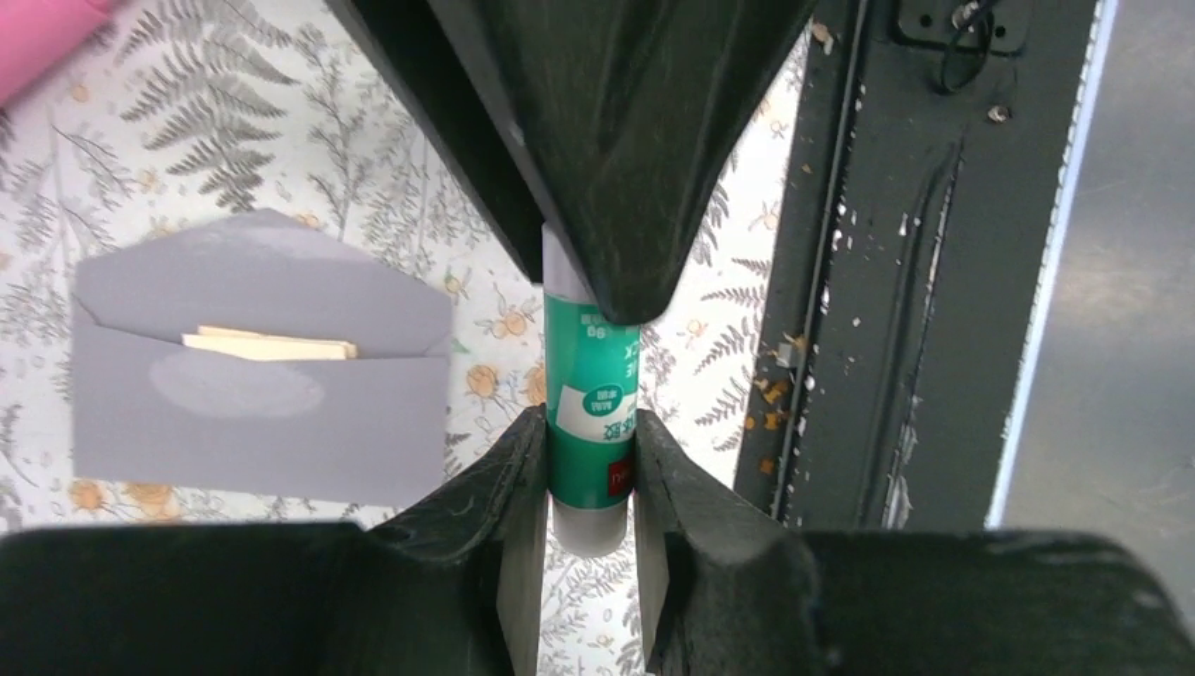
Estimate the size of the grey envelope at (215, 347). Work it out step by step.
True size ≈ 22.0 cm
Endpoints: (74, 334), (447, 369)
Apparent size = √((447 − 74)² + (369 − 334)²) = 375 px
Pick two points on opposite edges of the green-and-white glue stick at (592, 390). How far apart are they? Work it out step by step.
True size ≈ 1.8 cm
Endpoints: (547, 392), (638, 389)
Apparent size = √((638 − 547)² + (392 − 389)²) = 91 px
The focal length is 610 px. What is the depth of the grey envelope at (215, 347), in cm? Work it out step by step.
Distance = focal length × true size ÷ apparent size = 610 × 22.0 ÷ 375 = 35.8 cm
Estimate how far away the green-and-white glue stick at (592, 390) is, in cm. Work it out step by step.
Distance = focal length × true size ÷ apparent size = 610 × 1.8 ÷ 91 = 12.1 cm
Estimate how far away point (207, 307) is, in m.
0.349
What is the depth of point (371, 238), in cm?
34.4
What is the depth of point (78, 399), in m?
0.355
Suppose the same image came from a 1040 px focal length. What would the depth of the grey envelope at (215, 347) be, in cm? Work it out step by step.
Distance = focal length × true size ÷ apparent size = 1040 × 22.0 ÷ 375 = 61.0 cm
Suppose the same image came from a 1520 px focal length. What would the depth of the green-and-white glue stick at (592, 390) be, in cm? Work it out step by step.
Distance = focal length × true size ÷ apparent size = 1520 × 1.8 ÷ 91 = 30.1 cm
